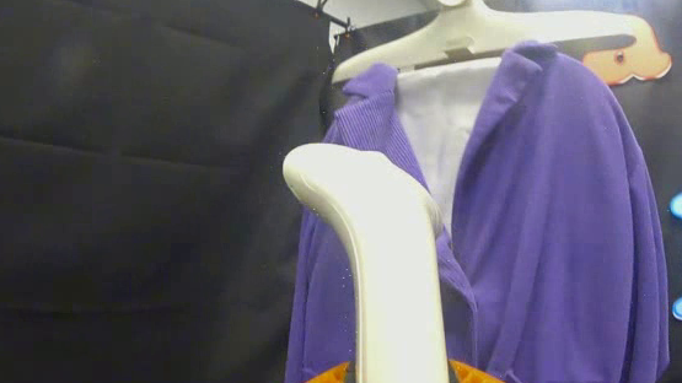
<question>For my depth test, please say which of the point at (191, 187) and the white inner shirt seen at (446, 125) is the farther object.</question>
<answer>The point at (191, 187) is further away.</answer>
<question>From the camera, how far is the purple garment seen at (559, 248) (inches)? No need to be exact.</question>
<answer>The camera is 11 in from the purple garment seen at (559, 248).</answer>
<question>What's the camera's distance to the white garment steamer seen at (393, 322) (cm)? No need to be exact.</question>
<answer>It's roughly 12 cm from the lens.</answer>
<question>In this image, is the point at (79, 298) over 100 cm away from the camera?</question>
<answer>no</answer>
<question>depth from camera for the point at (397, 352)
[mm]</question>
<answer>Roughly 112 mm from the viewpoint.</answer>
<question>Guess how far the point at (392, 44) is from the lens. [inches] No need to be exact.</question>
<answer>Roughly 20 in.</answer>
